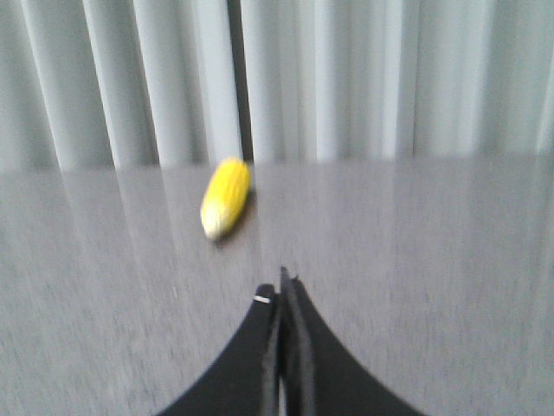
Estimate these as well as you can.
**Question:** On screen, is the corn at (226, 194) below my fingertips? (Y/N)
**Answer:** N

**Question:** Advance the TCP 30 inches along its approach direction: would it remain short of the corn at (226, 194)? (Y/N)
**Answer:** N

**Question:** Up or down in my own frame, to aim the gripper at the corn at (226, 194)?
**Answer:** down

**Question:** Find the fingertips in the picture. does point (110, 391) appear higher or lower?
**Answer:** lower

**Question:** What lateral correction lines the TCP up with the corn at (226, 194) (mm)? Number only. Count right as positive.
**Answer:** -63

